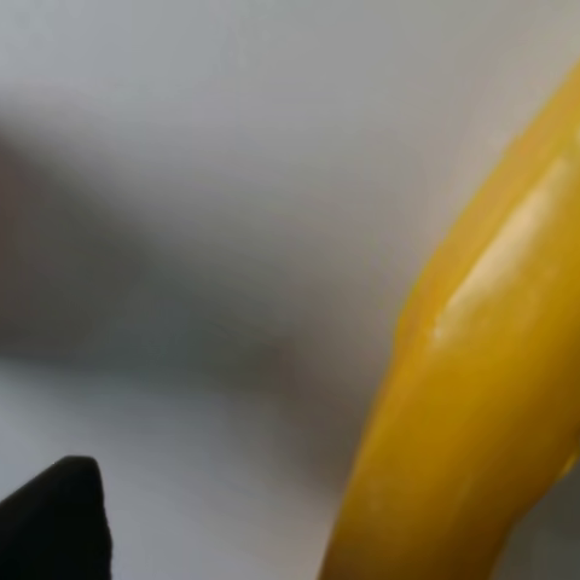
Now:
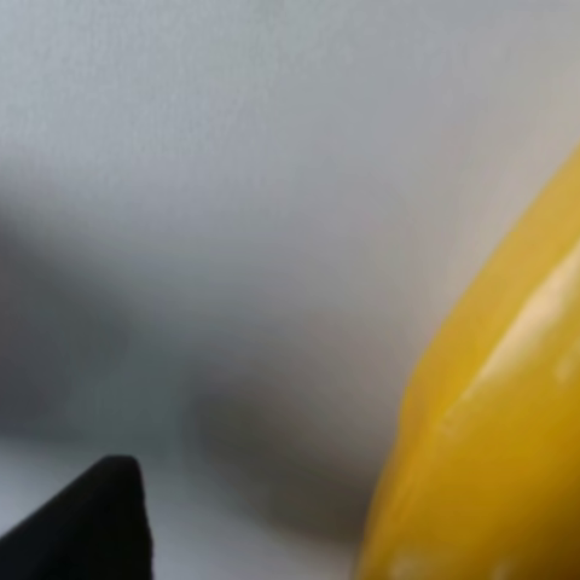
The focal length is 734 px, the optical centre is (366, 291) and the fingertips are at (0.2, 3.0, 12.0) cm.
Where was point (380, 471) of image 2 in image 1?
[376, 389]
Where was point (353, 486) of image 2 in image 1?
[353, 408]
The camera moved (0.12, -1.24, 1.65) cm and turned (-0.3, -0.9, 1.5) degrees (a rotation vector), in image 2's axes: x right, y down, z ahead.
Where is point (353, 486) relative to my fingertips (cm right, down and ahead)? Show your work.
Same point in image 1: (353, 408)
Lens distortion: small
Without the rotation = (353, 408) rotated by (0.3, 0.9, -1.5) degrees = (368, 404)
Parallax in y = 404 − 486 = -82 px
Pixels from centre = 404 − 291 = 113 px
Depth = (focal length × move down − pixels from centre × move ahead) / parallax = (734 × (-1.24) − 113 × 1.65) / (-82) = (-910.16 − 186.45) / (-82) = -1096.61 / (-82) = 13.4 cm
Right of the camera = (x − centre x) × depth / focal length = (353 − 366) × 13.4 / 734 = -0.2 cm
Down from the camera = (y − centre y) × depth / focal length = (486 − 291) × 13.4 / 734 = 3.6 cm
From the fingertips = (right, down, depth) − fingertips = (-0.2, 3.6, 13.4) − (0.2, 3.0, 12.0) = (-0.4, 0.6, 1.4) cm
Would closing now pinch that exact spot? maybe
